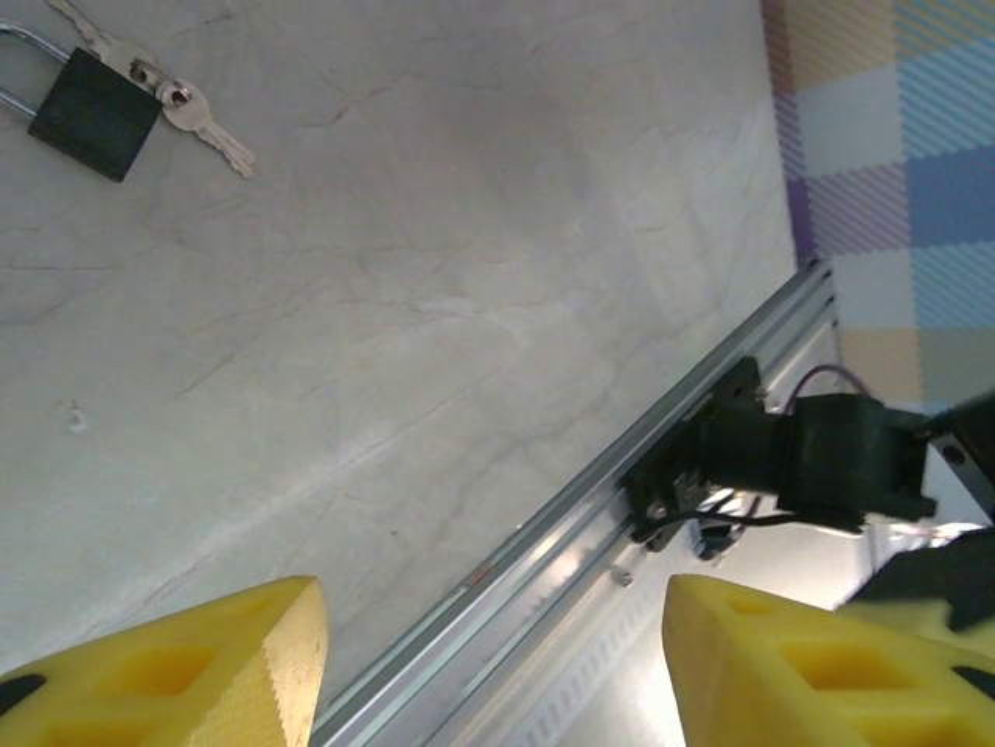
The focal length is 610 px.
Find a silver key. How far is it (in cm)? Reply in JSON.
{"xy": [188, 115], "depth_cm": 22.2}
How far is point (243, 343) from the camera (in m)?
0.243
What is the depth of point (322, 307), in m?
0.265
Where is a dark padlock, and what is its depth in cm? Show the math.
Pixel: (95, 115)
Endpoints: (41, 138), (88, 53)
Apparent size = √((88 - 41)² + (138 - 53)²) = 97 px
True size ≈ 3.2 cm
Distance from the camera = focal length · true size / apparent size = 610 · 3.2 / 97 = 20.1 cm
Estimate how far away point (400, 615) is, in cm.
30.1
